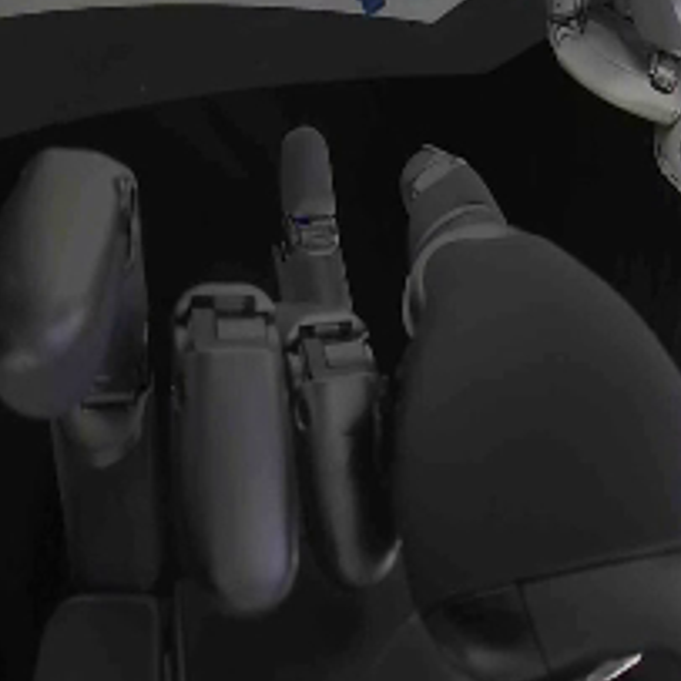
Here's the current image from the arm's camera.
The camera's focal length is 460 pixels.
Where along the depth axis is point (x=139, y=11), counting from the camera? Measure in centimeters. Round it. Approximately 21 cm.
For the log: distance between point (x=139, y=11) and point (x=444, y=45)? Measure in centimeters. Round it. Approximately 41 cm.
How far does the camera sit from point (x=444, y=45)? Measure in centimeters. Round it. Approximately 50 cm.
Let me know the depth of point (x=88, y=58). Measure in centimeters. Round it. Approximately 22 cm.
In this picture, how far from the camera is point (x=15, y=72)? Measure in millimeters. Approximately 196 mm.
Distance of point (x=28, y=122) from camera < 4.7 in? No.
